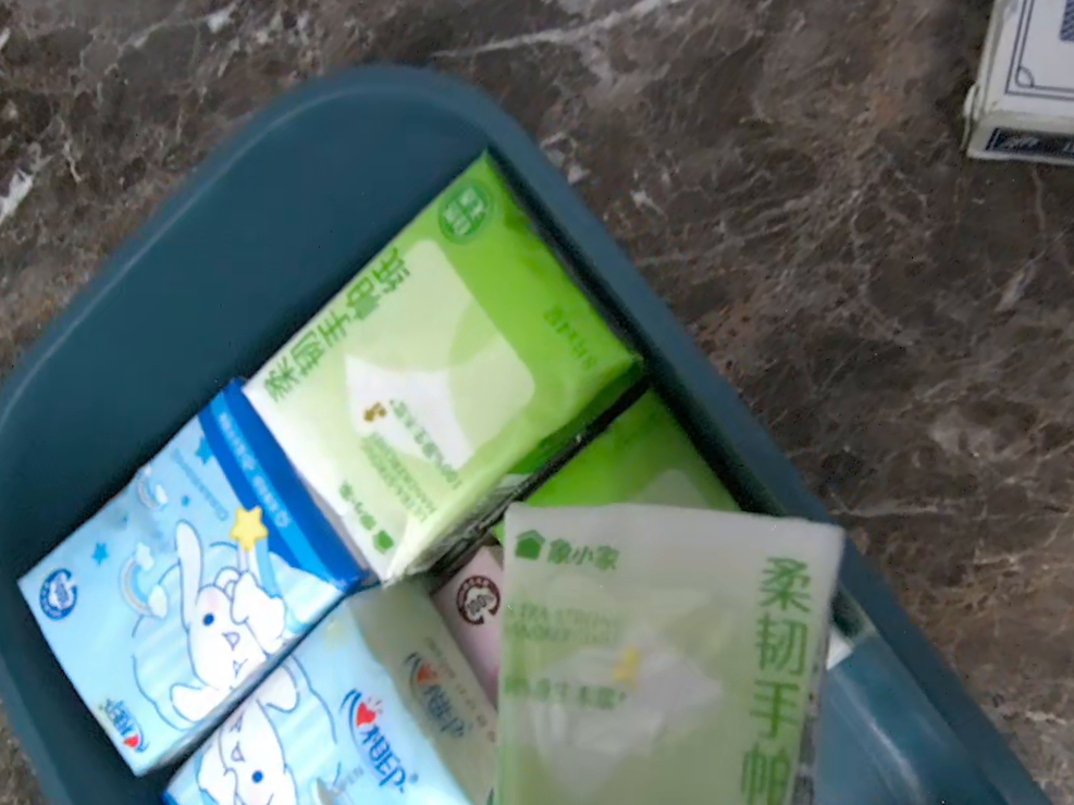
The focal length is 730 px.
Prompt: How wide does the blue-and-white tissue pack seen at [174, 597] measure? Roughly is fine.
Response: 7 cm.

